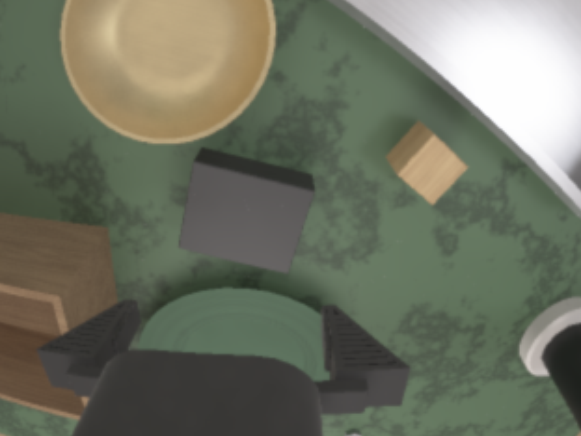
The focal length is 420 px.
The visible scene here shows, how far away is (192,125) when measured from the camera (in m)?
0.238

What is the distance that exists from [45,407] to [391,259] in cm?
29.6

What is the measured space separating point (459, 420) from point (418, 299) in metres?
0.203

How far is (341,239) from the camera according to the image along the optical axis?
0.988 feet

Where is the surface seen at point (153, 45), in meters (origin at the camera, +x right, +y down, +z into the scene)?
(-0.084, -0.104, 0.233)

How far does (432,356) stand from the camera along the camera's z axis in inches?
14.21

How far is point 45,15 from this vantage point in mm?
223

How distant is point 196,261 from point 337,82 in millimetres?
164

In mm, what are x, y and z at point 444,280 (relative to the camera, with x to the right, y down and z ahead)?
(122, 51, 320)

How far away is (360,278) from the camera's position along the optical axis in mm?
317

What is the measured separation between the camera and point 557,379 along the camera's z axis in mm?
310

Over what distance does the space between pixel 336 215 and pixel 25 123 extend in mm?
234

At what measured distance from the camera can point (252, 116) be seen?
0.260 m

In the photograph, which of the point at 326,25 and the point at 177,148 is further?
the point at 177,148

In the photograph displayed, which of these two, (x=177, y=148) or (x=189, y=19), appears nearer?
(x=189, y=19)

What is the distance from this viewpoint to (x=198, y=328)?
333mm
